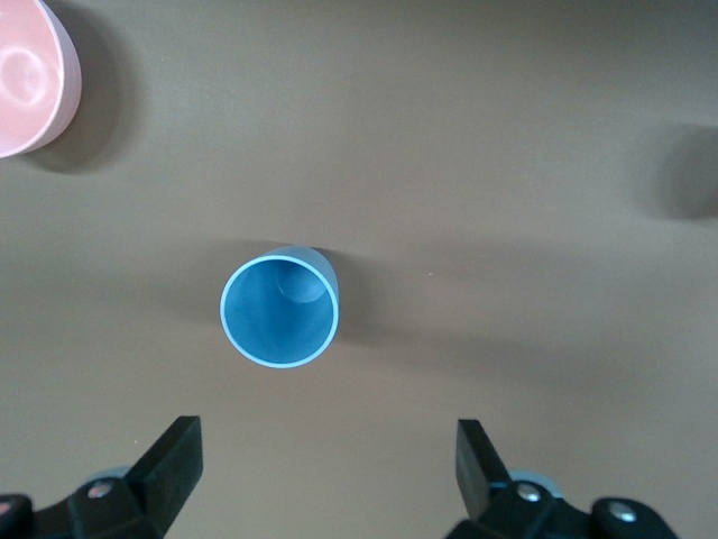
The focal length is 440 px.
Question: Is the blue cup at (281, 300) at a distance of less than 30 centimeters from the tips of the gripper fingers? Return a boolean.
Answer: true

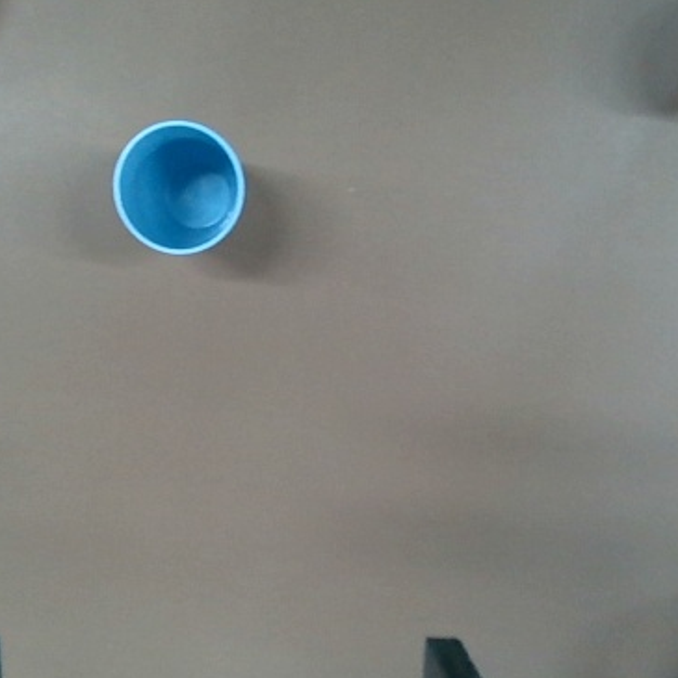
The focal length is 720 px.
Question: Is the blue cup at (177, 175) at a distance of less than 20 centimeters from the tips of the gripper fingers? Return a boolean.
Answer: false

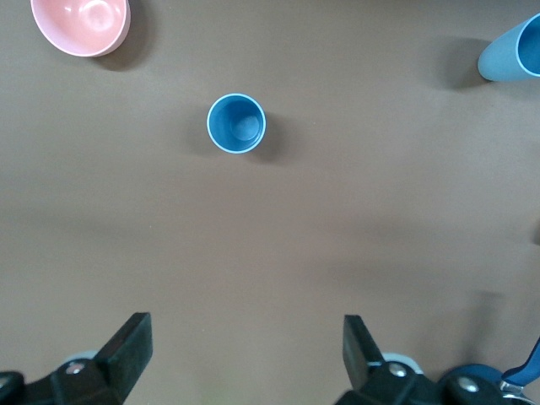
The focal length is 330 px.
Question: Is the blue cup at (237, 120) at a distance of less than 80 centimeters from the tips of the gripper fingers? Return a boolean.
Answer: true

